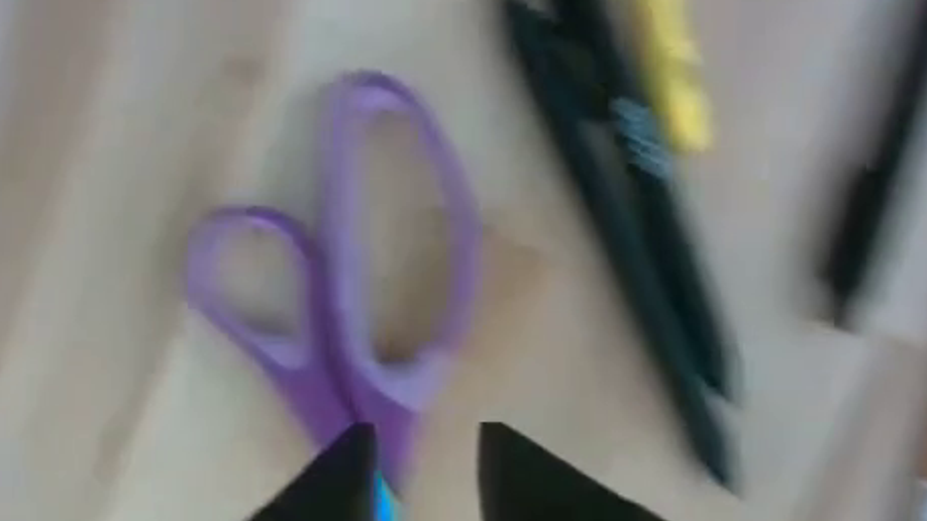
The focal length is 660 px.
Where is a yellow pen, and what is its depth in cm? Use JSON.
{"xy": [671, 55], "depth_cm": 16.3}
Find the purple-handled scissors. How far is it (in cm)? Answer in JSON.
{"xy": [344, 390], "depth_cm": 17.3}
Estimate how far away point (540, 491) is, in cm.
7.9
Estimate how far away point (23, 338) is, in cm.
18.7
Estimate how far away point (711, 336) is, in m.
0.17
